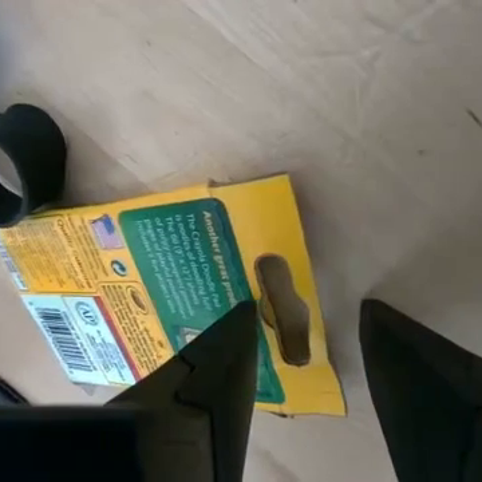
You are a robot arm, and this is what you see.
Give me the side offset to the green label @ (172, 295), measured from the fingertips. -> 3.6cm left
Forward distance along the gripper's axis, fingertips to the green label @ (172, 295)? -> ~0.9cm
